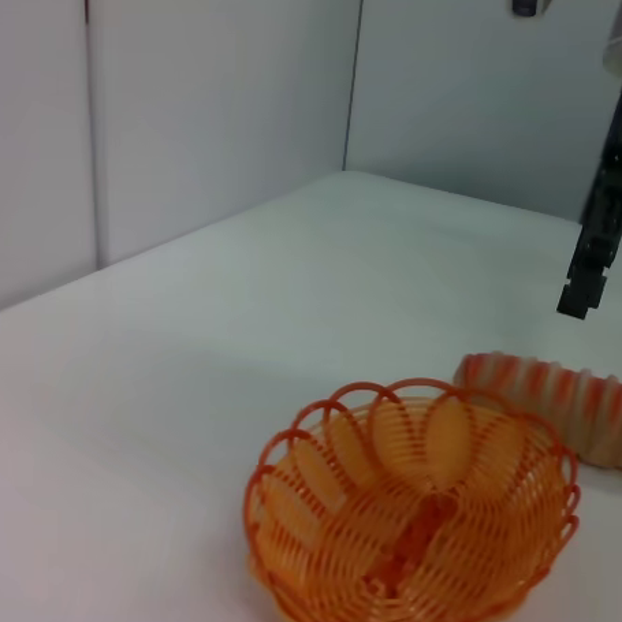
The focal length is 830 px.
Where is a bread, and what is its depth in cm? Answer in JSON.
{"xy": [585, 409], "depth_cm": 43.5}
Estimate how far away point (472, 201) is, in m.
0.86
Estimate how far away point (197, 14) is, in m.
0.61
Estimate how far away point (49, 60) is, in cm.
51.0
